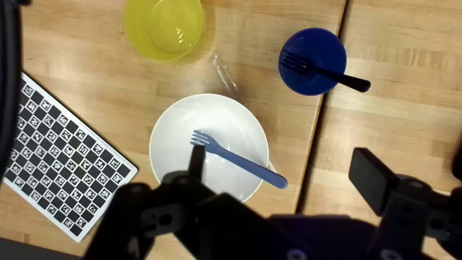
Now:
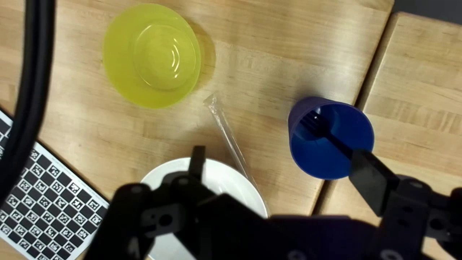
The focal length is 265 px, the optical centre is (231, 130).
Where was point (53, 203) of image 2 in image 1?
[79, 165]
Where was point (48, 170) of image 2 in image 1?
[75, 134]
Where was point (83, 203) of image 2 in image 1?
[106, 163]
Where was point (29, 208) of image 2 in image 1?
[58, 172]
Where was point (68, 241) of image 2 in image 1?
[92, 202]
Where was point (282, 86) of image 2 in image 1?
[271, 40]
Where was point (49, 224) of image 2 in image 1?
[75, 186]
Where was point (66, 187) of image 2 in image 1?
[91, 149]
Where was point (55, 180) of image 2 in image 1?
[81, 143]
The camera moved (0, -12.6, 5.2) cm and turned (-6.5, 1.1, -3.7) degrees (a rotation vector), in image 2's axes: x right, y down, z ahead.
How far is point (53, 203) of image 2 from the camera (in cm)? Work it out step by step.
Same point in image 1: (79, 165)
Lens distortion: small
Without the rotation = (79, 165) rotated by (6.5, -1.1, 3.7) degrees = (72, 125)
Disparity in y = 125 - 203 = -78 px
Pixels from centre = 125 - 130 = -5 px
Depth = (focal length * move down - pixels from centre * move ahead) / disparity = (265 * (-12.6) - (-5) * 5.2) / (-78) = (-3339 - (-26)) / (-78) = -3313 / (-78) = 42.5 cm
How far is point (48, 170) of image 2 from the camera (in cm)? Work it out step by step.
Same point in image 1: (75, 134)
Lens distortion: small
Without the rotation = (75, 134) rotated by (6.5, -1.1, 3.7) degrees = (68, 93)
Disparity in y = 93 - 170 = -77 px
Pixels from centre = 93 - 130 = -37 px
Depth = (focal length * move down - pixels from centre * move ahead) / disparity = (265 * (-12.6) - (-37) * 5.2) / (-77) = (-3339 - (-192.4)) / (-77) = -3146.6 / (-77) = 40.9 cm
